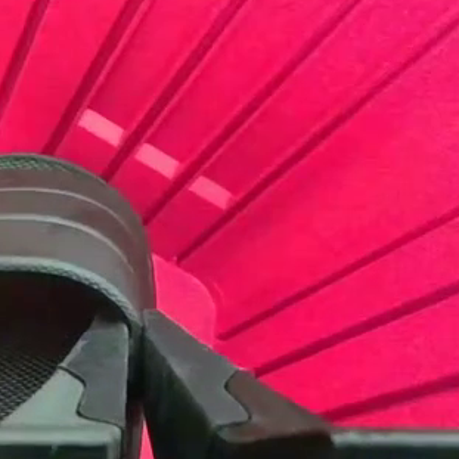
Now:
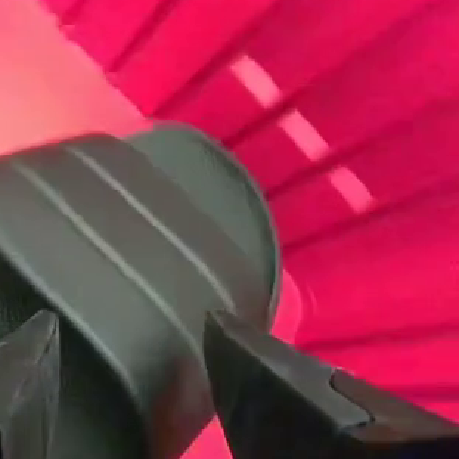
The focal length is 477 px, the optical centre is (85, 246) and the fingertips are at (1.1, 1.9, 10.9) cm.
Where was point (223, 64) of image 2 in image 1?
[71, 122]
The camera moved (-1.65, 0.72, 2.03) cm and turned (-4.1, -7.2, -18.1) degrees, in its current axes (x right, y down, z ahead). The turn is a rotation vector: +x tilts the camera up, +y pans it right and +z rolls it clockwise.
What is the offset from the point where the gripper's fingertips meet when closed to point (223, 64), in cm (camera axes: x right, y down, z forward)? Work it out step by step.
In image 1: (71, 122)
Lens distortion: small
Corrected for the turn = (71, 122) rotated by (4.1, 7.2, 18.1) degrees = (177, 95)
Shift in x = 177 - 223 = -46 px
Pixels from centre = 177 - 85 = 92 px
Depth = (focal length * move right - pixels from centre * move ahead) / shift = (477 * (-1.65) - 92 * 2.03) / (-46) = (-787.05 - 186.76) / (-46) = -973.81 / (-46) = 21.2 cm
Right of the camera = (x - centre x) * depth / focal length = (223 - 85) * 21.2 / 477 = 6.1 cm
Down from the camera = (y - centre y) * depth / focal length = (64 - 246) * 21.2 / 477 = -8.1 cm
Offset = (right, down, depth) - fingertips = (6.1, -8.1, 21.2) - (1.1, 1.9, 10.9) = (5.0, -10.0, 10.3) cm
Between the fingers? no
